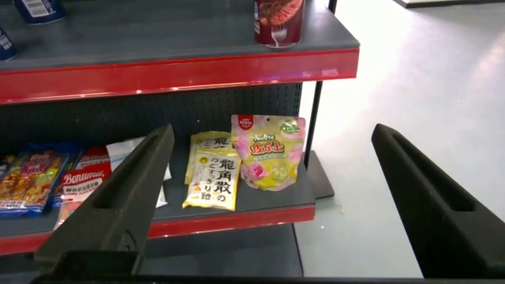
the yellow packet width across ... 0.118m
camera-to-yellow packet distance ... 0.711m
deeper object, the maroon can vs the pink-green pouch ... the pink-green pouch
